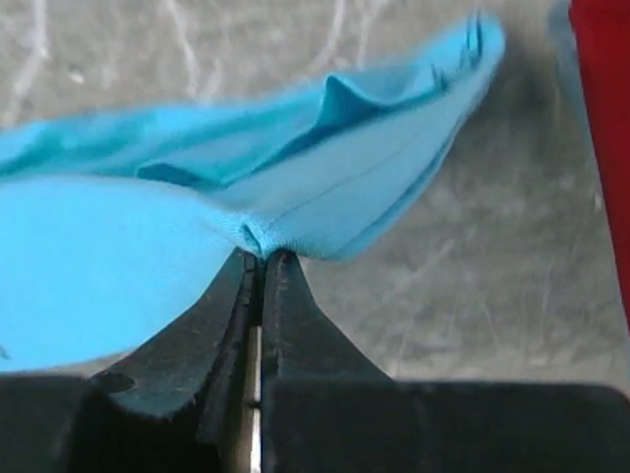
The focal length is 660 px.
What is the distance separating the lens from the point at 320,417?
0.033 metres

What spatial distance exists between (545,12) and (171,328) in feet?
1.192

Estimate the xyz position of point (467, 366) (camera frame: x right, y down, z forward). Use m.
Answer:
(0.088, 0.075, 0.392)

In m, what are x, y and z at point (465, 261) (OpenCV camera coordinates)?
(0.088, 0.014, 0.395)

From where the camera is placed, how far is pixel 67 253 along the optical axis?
0.263m

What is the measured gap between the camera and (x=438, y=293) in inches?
15.66

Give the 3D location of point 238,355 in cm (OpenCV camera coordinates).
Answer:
(-1.0, 1.6, 8.9)

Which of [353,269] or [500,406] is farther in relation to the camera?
[353,269]

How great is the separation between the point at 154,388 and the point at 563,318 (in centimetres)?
34.5

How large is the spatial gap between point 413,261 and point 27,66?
327 mm

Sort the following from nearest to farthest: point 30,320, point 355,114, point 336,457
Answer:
1. point 336,457
2. point 30,320
3. point 355,114

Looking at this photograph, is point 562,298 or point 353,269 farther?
point 353,269

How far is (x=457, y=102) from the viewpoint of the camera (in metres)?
0.360

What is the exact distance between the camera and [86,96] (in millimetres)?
471

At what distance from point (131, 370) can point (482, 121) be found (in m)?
0.348

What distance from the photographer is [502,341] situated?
387 millimetres

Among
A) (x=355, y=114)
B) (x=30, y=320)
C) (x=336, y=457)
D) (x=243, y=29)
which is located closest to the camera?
(x=336, y=457)

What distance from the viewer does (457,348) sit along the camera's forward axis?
394 millimetres

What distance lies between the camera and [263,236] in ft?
0.502

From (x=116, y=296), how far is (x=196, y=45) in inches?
9.71

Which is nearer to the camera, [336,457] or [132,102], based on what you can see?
[336,457]

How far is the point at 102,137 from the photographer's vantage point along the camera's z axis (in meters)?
0.446

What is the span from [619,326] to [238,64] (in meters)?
0.284
